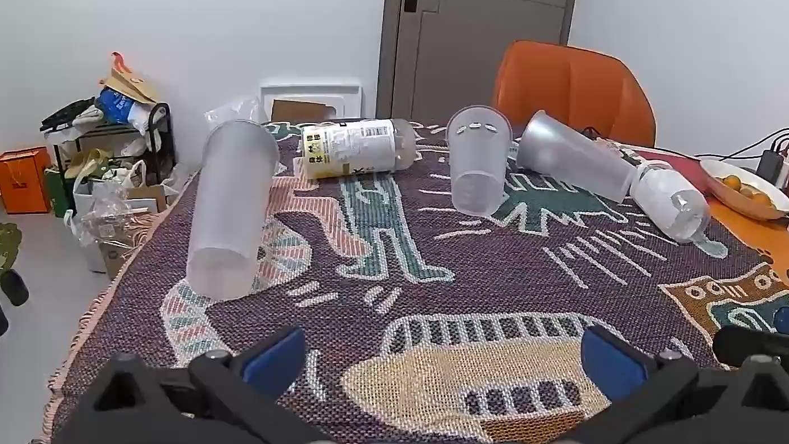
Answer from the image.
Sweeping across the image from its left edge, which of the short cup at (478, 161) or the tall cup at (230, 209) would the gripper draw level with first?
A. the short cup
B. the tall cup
B
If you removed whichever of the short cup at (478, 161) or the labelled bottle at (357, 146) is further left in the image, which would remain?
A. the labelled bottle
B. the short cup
B
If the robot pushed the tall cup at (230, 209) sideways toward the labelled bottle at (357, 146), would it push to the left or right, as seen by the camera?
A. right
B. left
A
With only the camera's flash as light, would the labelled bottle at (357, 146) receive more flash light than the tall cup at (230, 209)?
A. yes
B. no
B
